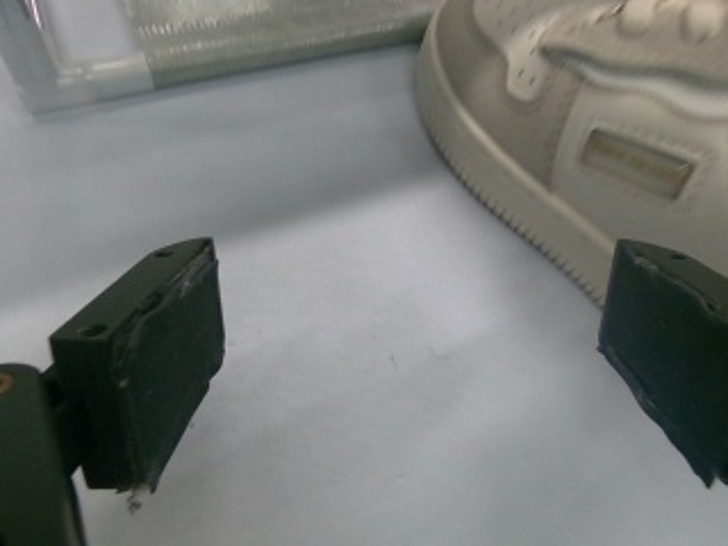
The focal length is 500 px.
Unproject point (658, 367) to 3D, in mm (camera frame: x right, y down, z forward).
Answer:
(52, 17, 84)

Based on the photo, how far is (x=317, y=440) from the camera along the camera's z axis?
0.11 metres

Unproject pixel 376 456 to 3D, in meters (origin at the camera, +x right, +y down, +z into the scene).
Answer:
(0.003, 0.042, 0.114)

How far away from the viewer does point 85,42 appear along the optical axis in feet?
0.54

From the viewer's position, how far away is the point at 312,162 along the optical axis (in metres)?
0.15

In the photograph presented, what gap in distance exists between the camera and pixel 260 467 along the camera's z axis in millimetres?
110

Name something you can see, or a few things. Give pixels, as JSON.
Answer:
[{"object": "shoe", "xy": [629, 146]}]

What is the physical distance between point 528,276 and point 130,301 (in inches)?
4.22

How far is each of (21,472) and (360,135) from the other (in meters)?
0.13

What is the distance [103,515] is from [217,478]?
2.3cm

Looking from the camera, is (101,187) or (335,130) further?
(335,130)

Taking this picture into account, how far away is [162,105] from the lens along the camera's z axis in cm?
15.7

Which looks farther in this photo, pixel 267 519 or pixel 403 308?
pixel 403 308

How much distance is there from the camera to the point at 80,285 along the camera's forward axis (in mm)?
126

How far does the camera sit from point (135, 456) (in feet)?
0.23

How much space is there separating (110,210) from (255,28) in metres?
0.09

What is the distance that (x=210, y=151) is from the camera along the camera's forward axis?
15.1cm

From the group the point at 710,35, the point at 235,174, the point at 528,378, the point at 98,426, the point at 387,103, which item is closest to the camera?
the point at 98,426
